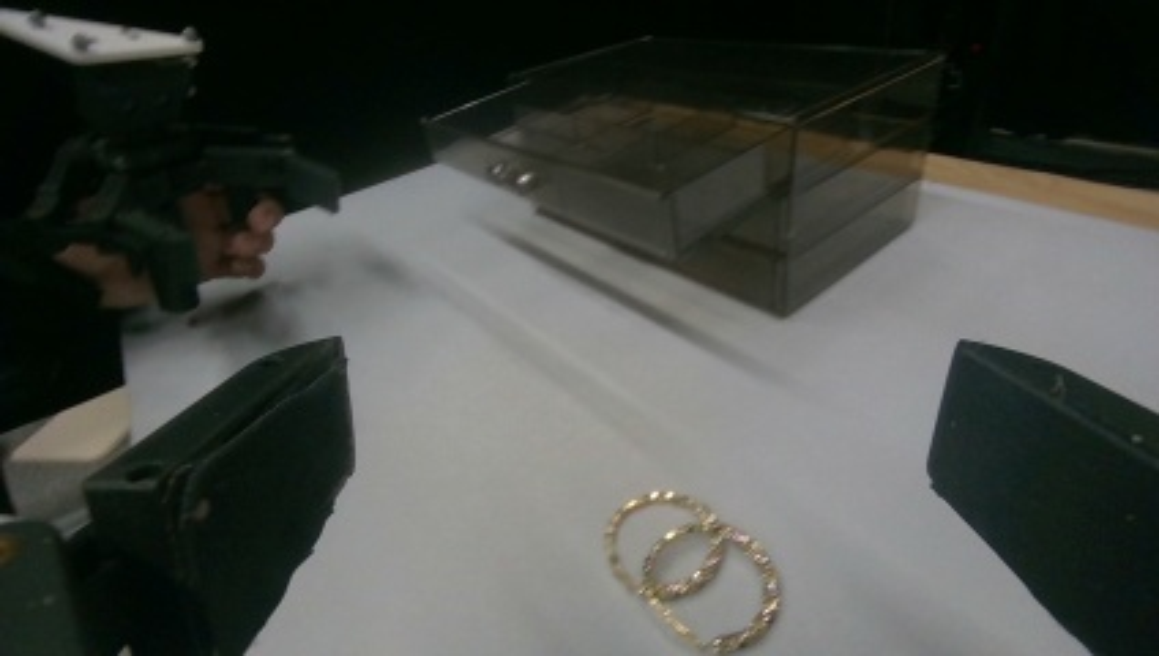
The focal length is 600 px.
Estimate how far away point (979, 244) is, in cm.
34.7
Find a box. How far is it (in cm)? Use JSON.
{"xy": [769, 200], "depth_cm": 27.8}
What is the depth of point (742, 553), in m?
0.210
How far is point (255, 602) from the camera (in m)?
0.065
